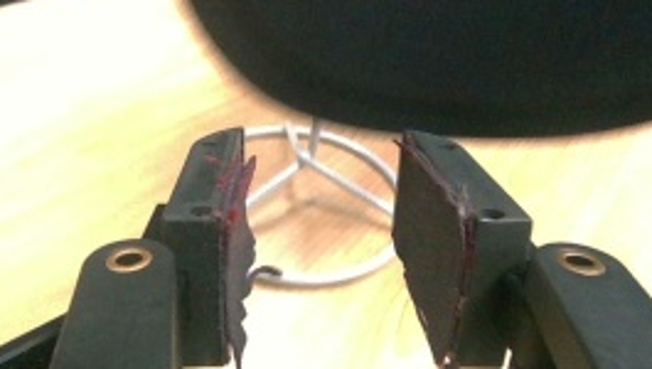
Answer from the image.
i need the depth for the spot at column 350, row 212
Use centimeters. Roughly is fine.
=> 32 cm
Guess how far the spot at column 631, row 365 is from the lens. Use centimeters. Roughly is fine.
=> 6 cm
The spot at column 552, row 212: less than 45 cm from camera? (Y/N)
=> Y
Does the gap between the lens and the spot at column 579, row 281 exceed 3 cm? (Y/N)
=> Y
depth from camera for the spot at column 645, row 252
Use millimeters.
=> 326 mm
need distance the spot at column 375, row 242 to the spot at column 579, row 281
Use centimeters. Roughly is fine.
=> 23 cm
